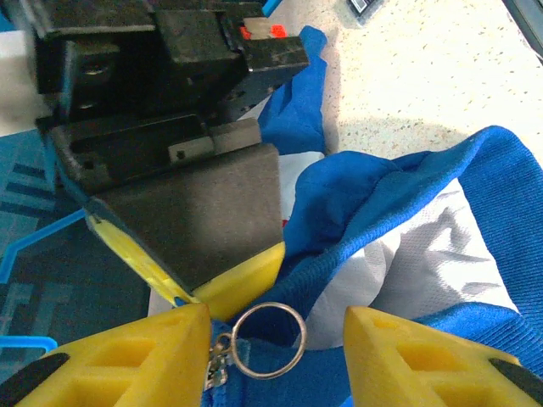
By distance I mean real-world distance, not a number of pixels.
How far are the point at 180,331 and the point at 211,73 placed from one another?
6.5 cm

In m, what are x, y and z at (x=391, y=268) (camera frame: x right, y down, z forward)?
(0.091, 0.050, 0.250)

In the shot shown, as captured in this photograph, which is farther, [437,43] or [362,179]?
[437,43]

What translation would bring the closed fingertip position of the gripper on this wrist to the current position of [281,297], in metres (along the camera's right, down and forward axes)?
(0.002, -0.003, 0.016)

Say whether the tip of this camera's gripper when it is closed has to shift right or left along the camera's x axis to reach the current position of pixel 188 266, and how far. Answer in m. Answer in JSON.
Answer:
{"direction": "left", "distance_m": 0.025}

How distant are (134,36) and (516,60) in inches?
10.08

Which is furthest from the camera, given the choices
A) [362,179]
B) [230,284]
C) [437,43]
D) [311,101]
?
[311,101]

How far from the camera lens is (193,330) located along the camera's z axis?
7.8 cm

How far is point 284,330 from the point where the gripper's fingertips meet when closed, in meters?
0.021

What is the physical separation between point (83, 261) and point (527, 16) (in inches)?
29.49

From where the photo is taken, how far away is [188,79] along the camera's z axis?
8.6cm

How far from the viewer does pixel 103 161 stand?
3.56 inches

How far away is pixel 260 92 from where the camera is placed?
0.356 ft

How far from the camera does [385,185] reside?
0.608ft

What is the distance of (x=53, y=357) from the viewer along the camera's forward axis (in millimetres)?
64

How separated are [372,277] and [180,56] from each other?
6.38 inches

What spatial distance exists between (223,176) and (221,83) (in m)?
0.027

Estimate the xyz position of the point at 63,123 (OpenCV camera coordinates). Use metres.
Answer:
(-0.063, -0.024, 0.098)

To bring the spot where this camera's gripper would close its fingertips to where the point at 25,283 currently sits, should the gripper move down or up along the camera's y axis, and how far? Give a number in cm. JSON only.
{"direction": "down", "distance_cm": 11.2}

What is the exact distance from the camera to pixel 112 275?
68.6cm

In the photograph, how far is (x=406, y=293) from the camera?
0.752 feet

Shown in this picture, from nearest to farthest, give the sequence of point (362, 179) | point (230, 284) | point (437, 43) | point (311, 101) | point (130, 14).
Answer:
1. point (130, 14)
2. point (230, 284)
3. point (362, 179)
4. point (437, 43)
5. point (311, 101)

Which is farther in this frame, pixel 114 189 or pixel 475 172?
pixel 475 172

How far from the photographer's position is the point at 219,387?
0.102m

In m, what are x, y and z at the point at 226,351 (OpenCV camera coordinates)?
(-0.013, 0.044, 0.097)

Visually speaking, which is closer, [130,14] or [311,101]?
[130,14]
